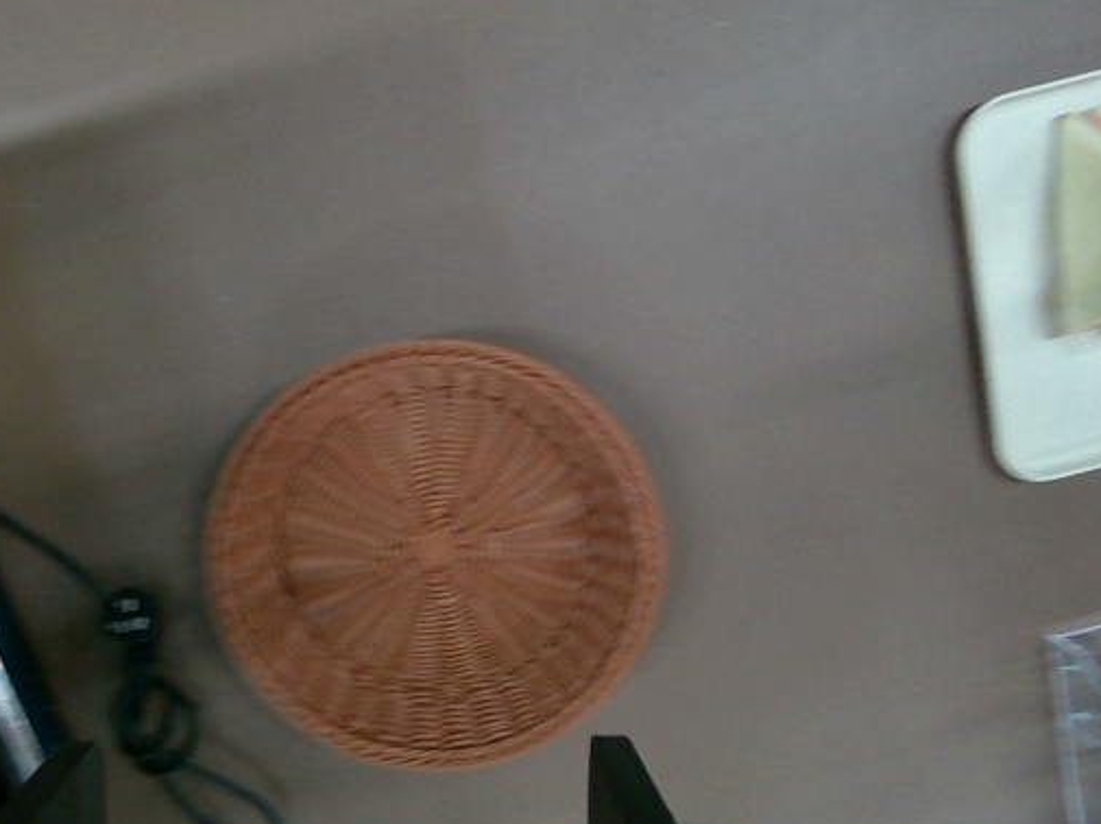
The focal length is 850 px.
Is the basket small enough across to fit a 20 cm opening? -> no
